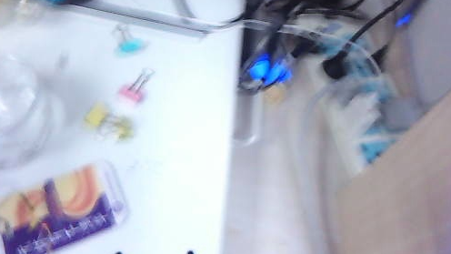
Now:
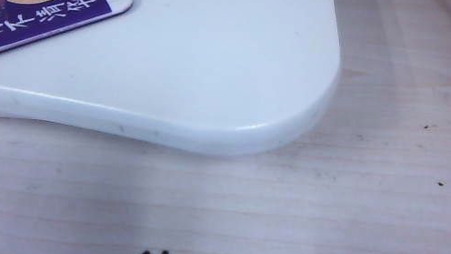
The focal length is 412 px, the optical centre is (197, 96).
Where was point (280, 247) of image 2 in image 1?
out of view
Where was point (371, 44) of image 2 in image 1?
[250, 211]
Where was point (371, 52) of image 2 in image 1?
[249, 217]
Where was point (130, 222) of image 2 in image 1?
out of view
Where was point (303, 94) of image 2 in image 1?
out of view
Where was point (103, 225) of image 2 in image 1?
out of view
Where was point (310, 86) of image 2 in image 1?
out of view
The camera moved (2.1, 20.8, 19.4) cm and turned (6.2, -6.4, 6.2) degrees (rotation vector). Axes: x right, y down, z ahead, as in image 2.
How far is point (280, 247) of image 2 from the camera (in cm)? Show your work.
In image 1: out of view, so can't triangulate
Depth by eye: about 18.3 cm
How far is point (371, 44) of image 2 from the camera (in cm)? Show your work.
In image 1: (250, 211)
Lens distortion: small
Corrected for the turn = (250, 211) rotated by (-6.2, 6.4, -6.2) degrees = (316, 255)
Disparity in y = 255 - 44 = 211 px
Pixels from centre = 255 - 96 = 159 px
Depth = (focal length * move down - pixels from centre * move ahead) / disparity = (412 * 20.8 - 159 * 19.4) / 211 = (8569.6 - 3084.6) / 211 = 5485 / 211 = 26.0 cm
